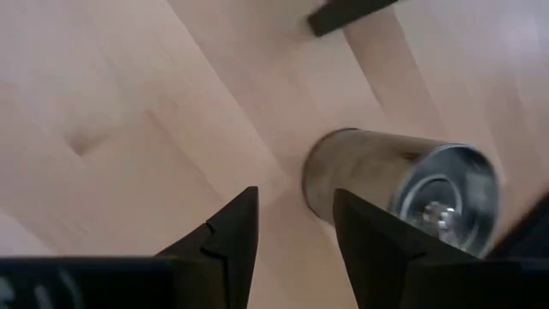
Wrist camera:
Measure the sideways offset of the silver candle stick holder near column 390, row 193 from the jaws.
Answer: right: 1.8 inches
